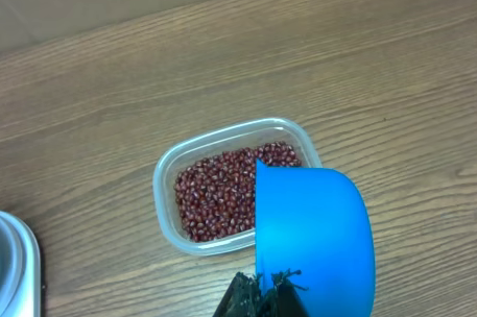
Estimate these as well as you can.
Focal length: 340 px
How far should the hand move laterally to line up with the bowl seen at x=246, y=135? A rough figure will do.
Left: 1 inch.
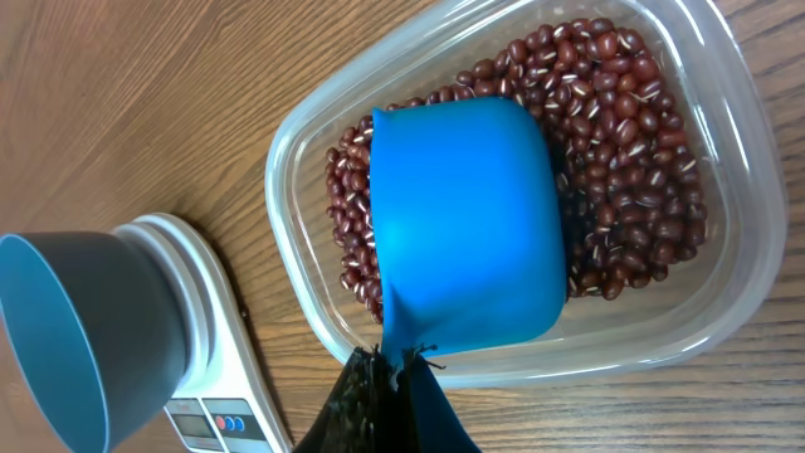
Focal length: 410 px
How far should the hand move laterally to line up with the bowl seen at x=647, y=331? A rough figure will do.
Right: 3 inches.
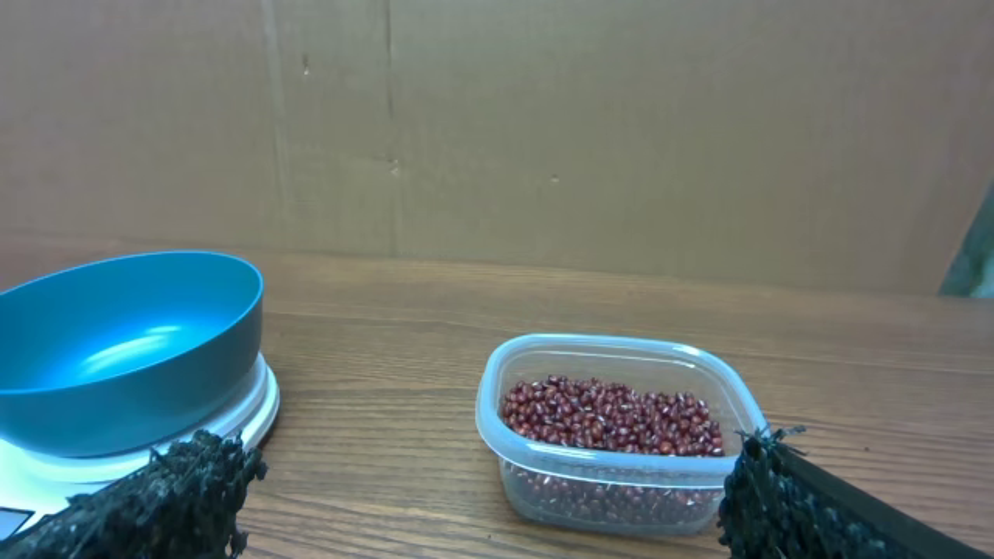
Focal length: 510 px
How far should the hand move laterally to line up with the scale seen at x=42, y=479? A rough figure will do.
Left: 10 inches.
